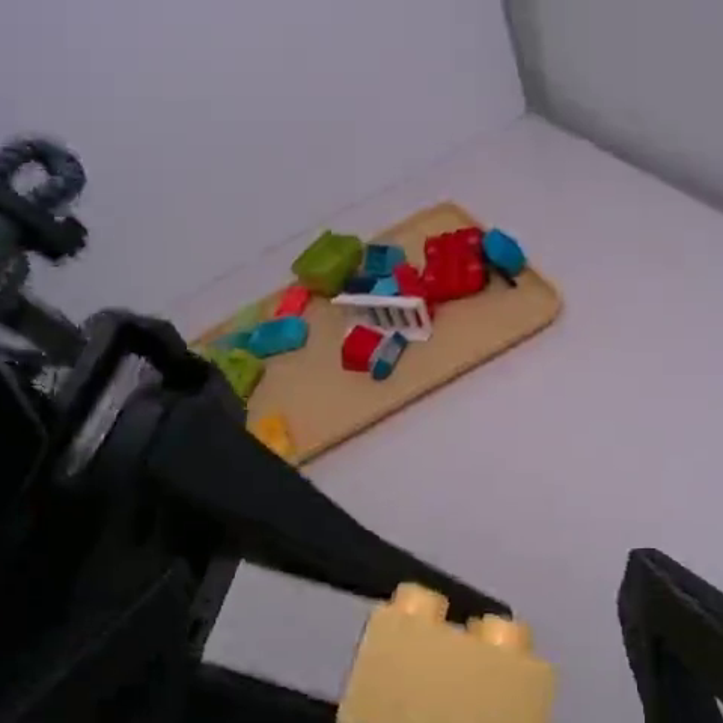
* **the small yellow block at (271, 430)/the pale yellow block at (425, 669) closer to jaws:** the pale yellow block
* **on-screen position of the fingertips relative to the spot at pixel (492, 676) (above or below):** above
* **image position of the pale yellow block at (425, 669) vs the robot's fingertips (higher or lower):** lower
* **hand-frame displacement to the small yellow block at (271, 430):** left 4.6 inches, down 7.8 inches, forward 14.4 inches
